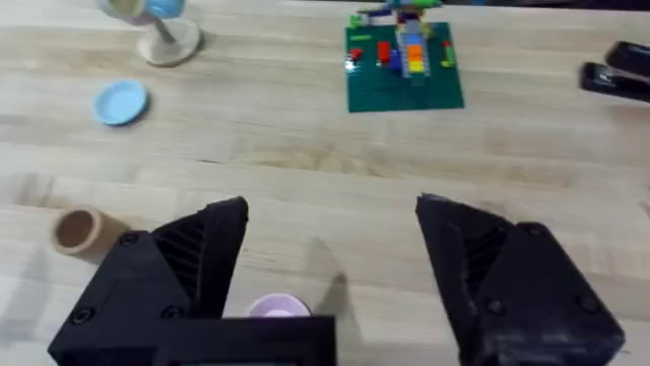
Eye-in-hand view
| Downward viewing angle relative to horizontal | 65° |
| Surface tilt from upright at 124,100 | 87° |
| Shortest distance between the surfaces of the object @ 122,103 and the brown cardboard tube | 15 centimetres |
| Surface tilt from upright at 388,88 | 89° |
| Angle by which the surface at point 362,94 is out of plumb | 88° |
